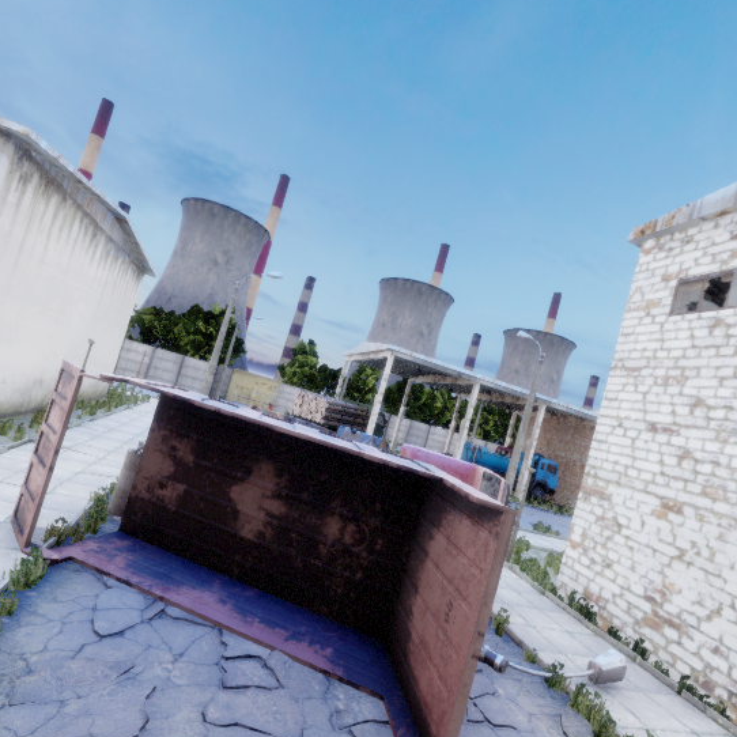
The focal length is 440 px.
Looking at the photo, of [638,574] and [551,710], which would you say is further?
[638,574]

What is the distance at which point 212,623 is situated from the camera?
636cm

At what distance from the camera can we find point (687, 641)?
9033 millimetres

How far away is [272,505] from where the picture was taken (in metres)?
7.86

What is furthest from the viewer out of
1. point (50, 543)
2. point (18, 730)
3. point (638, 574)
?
point (638, 574)

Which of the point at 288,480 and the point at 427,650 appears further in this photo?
the point at 288,480

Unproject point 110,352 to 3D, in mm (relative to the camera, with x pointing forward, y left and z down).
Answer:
(24726, 14626, -805)

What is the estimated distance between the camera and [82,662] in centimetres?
489

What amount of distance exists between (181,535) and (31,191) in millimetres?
11387

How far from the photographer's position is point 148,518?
27.4 feet

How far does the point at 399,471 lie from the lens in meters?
7.47

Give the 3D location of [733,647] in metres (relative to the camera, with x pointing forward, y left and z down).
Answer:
(8.27, -7.09, 5.45)

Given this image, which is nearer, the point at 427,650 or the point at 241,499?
the point at 427,650

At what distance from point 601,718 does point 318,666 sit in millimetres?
4213

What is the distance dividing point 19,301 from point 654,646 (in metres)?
19.8

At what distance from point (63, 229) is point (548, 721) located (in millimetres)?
18962

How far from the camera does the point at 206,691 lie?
509cm

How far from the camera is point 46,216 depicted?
14022 millimetres

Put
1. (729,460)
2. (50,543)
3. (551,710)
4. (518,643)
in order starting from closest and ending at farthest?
(551,710)
(50,543)
(518,643)
(729,460)

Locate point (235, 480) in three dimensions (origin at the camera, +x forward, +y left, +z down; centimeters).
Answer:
(808, 248, 213)

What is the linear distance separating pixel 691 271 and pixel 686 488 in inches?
227

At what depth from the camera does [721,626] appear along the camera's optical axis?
8.57m

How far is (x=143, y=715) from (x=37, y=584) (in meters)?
3.26
